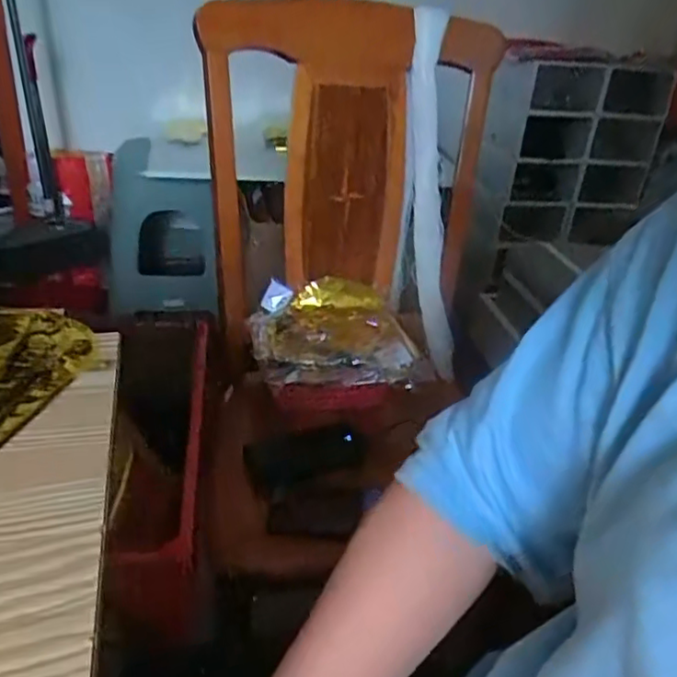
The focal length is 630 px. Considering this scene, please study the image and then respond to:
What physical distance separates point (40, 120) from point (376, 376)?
123.4cm

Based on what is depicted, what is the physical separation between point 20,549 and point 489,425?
23.8 cm

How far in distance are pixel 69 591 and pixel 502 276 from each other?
6.443 ft

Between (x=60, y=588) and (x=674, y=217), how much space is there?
1.011ft

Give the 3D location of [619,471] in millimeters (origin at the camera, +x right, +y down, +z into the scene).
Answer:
(111, 53, 251)

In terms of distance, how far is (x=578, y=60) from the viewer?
2.184 meters

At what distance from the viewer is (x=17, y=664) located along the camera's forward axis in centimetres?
25.3

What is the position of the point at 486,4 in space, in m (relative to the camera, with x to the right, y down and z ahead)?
(0.267, -0.604, 1.144)

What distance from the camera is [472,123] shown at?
1.156m

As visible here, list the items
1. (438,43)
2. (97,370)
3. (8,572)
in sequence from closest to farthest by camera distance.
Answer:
1. (8,572)
2. (97,370)
3. (438,43)

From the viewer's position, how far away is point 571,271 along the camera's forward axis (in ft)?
7.955

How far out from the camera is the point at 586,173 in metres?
2.443

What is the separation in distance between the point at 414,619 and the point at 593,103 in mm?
2427

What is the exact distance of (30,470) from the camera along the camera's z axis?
343 mm

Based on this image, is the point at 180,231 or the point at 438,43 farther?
the point at 180,231

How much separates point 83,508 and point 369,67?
40.51 inches

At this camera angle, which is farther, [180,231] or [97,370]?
[180,231]

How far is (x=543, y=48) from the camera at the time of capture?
2.013 meters

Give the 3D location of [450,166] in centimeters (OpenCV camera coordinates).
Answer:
(20.1, -31.0, 113.8)

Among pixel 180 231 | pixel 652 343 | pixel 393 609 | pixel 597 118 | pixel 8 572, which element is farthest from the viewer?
pixel 597 118

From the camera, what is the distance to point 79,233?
2.014 m

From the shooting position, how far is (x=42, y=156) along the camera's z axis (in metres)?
1.714
